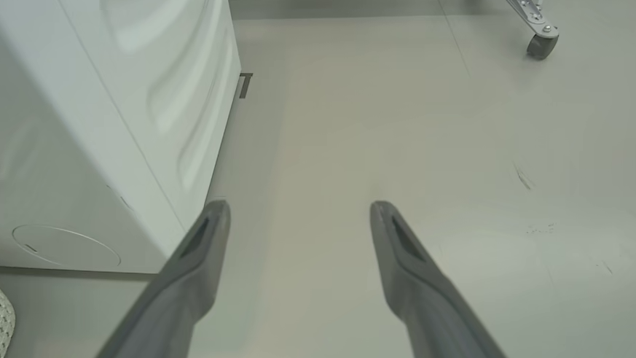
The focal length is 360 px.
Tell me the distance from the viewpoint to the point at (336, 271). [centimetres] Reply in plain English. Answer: It's about 45.0 cm away.
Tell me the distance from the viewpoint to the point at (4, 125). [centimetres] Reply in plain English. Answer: It's about 23.0 cm away.
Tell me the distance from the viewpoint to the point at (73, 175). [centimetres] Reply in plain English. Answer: It's about 27.2 cm away.
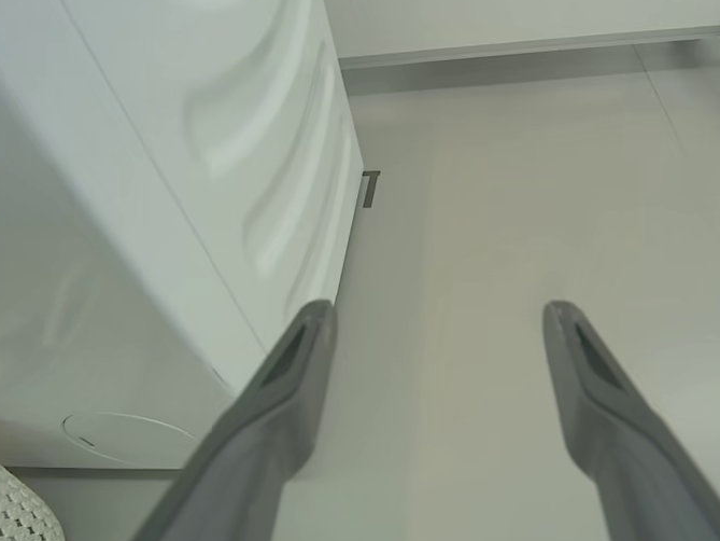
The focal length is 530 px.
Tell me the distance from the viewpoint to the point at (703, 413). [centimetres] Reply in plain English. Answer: It's about 43.2 cm away.
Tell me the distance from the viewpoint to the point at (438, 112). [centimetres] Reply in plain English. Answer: It's about 91.8 cm away.
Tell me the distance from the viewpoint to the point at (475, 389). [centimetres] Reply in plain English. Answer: It's about 50.3 cm away.
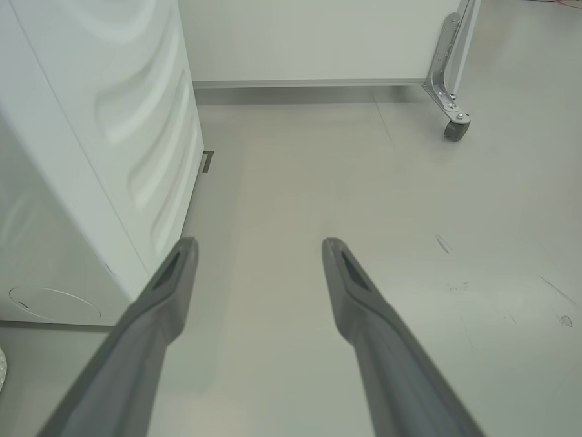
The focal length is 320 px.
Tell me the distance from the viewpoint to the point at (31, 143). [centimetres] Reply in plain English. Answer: It's about 20.4 cm away.
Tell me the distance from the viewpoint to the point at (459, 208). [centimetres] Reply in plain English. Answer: It's about 66.7 cm away.
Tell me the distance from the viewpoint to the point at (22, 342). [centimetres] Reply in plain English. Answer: It's about 40.3 cm away.
